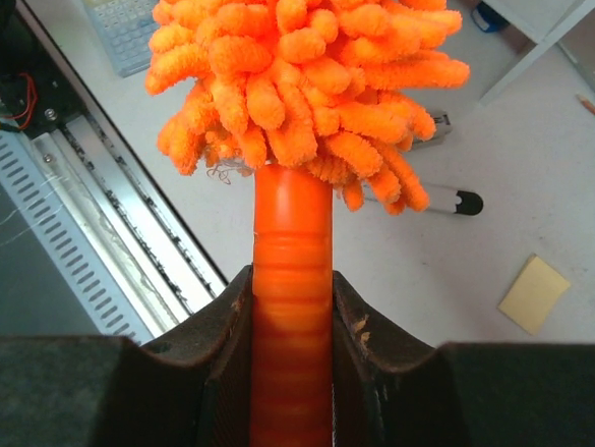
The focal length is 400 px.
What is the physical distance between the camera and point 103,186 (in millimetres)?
447

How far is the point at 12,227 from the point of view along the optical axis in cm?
42.0

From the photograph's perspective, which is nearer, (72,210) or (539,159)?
(72,210)

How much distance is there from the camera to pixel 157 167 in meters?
0.45

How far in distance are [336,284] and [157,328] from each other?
13.28 inches

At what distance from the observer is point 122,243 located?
42.6 cm

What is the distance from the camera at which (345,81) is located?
0.10 meters

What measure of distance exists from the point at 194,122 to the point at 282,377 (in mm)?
71

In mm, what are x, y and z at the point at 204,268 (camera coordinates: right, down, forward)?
(-99, 48, 430)

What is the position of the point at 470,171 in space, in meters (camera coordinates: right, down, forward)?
(0.210, -0.063, 0.486)

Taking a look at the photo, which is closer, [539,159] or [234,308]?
[234,308]

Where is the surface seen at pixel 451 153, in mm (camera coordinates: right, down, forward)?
(187, -85, 489)

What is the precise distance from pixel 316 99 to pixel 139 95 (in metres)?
0.43

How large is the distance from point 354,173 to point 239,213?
0.34m

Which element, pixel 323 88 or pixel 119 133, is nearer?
pixel 323 88

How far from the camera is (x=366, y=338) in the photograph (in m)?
0.08

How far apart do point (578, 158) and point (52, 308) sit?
635 mm

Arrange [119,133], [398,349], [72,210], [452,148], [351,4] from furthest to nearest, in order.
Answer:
[452,148], [119,133], [72,210], [351,4], [398,349]

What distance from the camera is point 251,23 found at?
97 millimetres

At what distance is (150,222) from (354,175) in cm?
36.5

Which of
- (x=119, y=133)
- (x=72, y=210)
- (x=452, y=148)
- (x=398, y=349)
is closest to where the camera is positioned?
(x=398, y=349)

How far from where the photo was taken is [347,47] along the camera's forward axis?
4.04 inches

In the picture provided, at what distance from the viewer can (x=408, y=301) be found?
0.44m
